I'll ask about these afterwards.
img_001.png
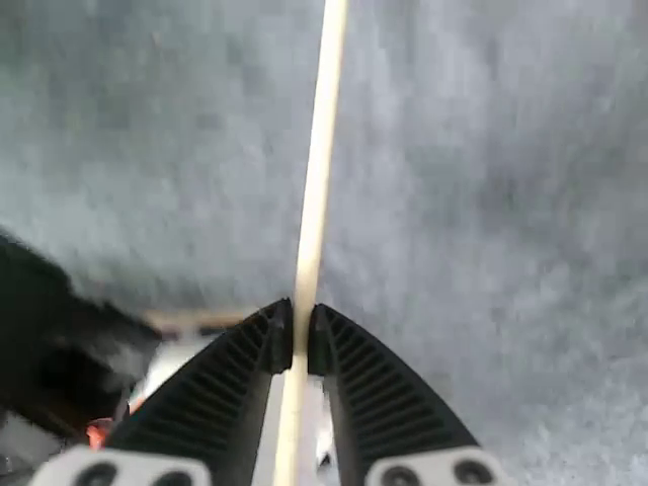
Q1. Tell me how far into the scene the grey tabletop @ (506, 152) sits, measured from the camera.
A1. 17.1 cm

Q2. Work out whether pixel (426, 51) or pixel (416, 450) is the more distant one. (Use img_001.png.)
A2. Pixel (426, 51)

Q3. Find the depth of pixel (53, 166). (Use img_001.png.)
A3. 17.8 cm

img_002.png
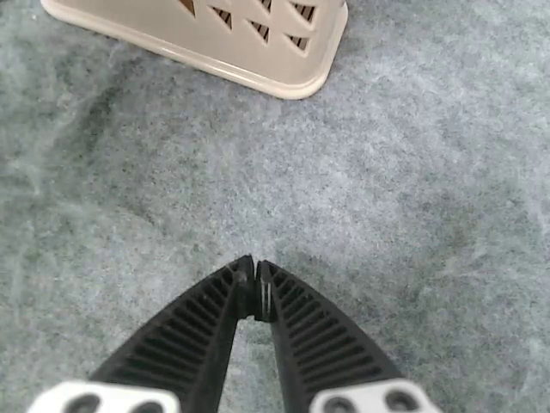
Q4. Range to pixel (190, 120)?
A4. 17.5 cm

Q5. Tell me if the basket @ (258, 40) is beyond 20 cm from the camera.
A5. No

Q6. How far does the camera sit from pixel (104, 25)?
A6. 18.0 cm

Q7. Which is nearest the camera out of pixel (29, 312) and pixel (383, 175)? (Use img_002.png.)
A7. Pixel (29, 312)

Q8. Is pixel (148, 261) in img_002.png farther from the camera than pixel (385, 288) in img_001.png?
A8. No

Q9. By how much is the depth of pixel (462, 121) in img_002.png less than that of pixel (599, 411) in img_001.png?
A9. 5.7 cm

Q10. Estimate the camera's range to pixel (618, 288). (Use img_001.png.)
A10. 20.2 cm

